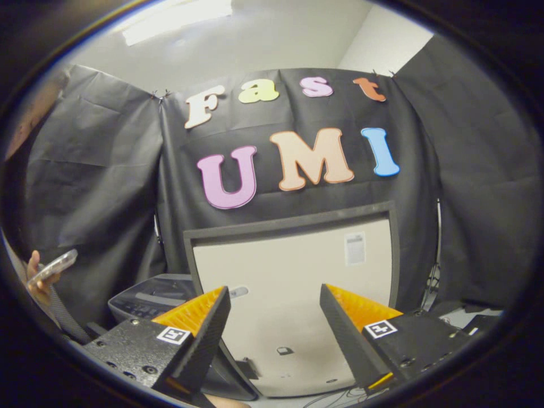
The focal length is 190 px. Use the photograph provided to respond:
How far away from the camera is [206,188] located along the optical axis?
0.763m

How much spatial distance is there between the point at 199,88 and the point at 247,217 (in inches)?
37.14

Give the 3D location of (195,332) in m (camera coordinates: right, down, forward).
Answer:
(-0.041, 0.078, 0.069)

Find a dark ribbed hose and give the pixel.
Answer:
[61,315]

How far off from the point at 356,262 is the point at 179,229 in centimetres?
73.9

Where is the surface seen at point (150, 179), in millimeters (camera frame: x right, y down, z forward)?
(-583, -139, 749)

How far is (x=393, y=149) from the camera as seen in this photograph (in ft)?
2.351

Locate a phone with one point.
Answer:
(53, 266)

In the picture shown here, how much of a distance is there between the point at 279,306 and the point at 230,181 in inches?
25.25

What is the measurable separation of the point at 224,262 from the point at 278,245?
73 mm

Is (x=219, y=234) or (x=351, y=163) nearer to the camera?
(x=219, y=234)

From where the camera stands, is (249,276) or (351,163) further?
(351,163)

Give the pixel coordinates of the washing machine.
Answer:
(147,300)

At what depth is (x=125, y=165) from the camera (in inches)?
24.44

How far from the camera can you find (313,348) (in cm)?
18.9

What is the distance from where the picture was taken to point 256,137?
0.766m

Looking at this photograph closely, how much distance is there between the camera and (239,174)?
75.9 centimetres

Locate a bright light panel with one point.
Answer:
(175,16)

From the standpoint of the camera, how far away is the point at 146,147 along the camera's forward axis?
74.1 centimetres

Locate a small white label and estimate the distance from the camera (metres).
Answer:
[354,248], 0.205 metres

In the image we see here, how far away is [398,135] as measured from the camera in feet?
2.375
